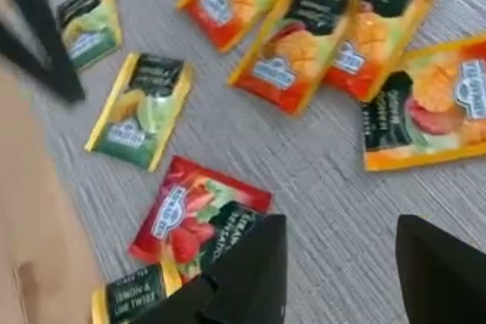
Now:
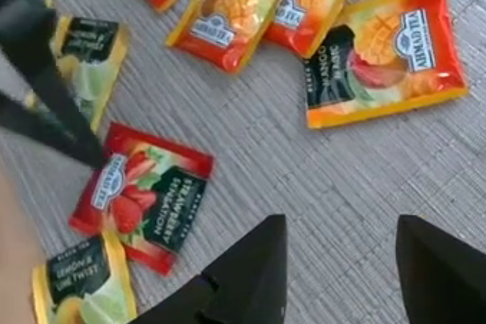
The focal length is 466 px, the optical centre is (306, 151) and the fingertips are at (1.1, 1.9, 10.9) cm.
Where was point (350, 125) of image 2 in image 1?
[407, 169]
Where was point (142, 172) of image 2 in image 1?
[201, 205]
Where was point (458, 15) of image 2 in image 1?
out of view
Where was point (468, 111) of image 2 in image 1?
out of view
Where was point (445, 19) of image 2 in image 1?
out of view
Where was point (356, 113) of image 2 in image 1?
[413, 159]
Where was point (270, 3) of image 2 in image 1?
[330, 48]
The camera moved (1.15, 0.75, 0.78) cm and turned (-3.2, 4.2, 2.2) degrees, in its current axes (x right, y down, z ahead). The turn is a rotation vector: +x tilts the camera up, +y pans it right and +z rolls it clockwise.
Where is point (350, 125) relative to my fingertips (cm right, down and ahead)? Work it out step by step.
Same point in image 1: (407, 169)
Lens distortion: small
Without the rotation = (407, 169) rotated by (3.2, -4.2, -2.2) degrees = (372, 140)
Shift in x = 372 - 350 = 22 px
Pixels from centre = 372 - 306 = 66 px
Depth = (focal length * move right - pixels from centre * move ahead) / shift = (466 * 1.15 - 66 * 0.78) / 22 = (535.9 - 51.48) / 22 = 484.42 / 22 = 22.0 cm
Right of the camera = (x - centre x) * depth / focal length = (350 - 306) * 22.0 / 466 = 2.1 cm
Down from the camera = (y - centre y) * depth / focal length = (125 - 151) * 22.0 / 466 = -1.2 cm
Offset = (right, down, depth) - fingertips = (2.1, -1.2, 22.0) - (1.1, 1.9, 10.9) = (1.0, -3.1, 11.1) cm
Between the fingers? no
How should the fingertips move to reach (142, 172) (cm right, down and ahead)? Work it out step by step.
Same point in image 1: (201, 205)
Lens distortion: small
Without the rotation = (201, 205) rotated by (3.2, -4.2, -2.2) degrees = (167, 184)
Shift in x = 167 - 142 = 25 px
Pixels from centre = 167 - 306 = -139 px
Depth = (focal length * move right - pixels from centre * move ahead) / shift = (466 * 1.15 - (-139) * 0.78) / 25 = (535.9 - (-108.42)) / 25 = 644.32 / 25 = 25.8 cm
Right of the camera = (x - centre x) * depth / focal length = (142 - 306) * 25.8 / 466 = -9.1 cm
Down from the camera = (y - centre y) * depth / focal length = (172 - 151) * 25.8 / 466 = 1.2 cm
Offset = (right, down, depth) - fingertips = (-9.1, 1.2, 25.8) - (1.1, 1.9, 10.9) = (-10.2, -0.7, 14.9) cm
Between the fingers? no
